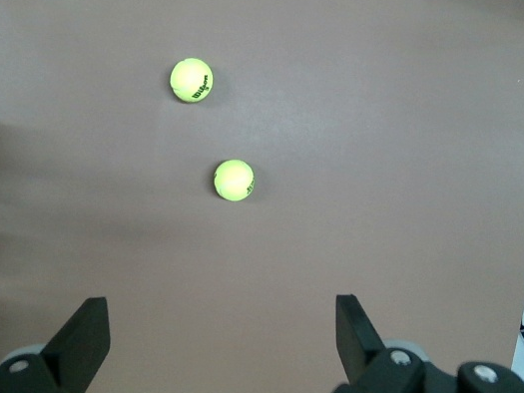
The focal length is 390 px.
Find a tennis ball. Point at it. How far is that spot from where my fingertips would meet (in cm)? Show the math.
Where the fingertips would meet: pixel (222, 302), depth ≈ 16.4 cm
Tennis ball: pixel (233, 175), depth ≈ 61.7 cm
Forward = object depth − fingertip depth = 61.7 − 16.4 = 45.3 cm
Right of the fingertips ≈ -1.3 cm
Down from the fingertips ≈ -3.9 cm
Distance = √(forward² + right² + down²) = √(45.3² + (-1.3)² + (-3.9)²) = 45.5 cm
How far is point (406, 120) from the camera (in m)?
0.710
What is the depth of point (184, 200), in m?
0.669
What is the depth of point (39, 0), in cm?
61.7
